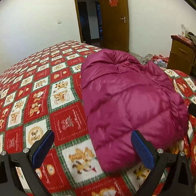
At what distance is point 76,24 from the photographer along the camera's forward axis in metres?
1.54

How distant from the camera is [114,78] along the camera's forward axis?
17.6 cm

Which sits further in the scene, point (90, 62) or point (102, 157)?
point (90, 62)

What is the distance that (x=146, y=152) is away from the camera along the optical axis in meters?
0.07

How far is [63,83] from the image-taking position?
309mm

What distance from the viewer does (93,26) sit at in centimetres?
291.8

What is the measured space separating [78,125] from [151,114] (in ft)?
0.49

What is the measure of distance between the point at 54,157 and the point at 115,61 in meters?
0.28

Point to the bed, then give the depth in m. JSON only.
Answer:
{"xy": [34, 96], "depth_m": 0.272}

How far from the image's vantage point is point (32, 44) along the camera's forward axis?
1300 mm

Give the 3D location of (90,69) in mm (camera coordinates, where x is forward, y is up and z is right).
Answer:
(229, 73, -17)

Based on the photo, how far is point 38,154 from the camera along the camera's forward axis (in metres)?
0.06

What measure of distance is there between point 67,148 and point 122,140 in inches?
4.39

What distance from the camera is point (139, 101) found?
12.9 cm

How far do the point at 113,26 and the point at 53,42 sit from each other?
1419 millimetres

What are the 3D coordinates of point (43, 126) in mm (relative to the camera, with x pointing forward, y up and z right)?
(191, -69, -132)

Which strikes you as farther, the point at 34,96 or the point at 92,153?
the point at 34,96

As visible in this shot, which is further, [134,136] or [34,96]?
[34,96]
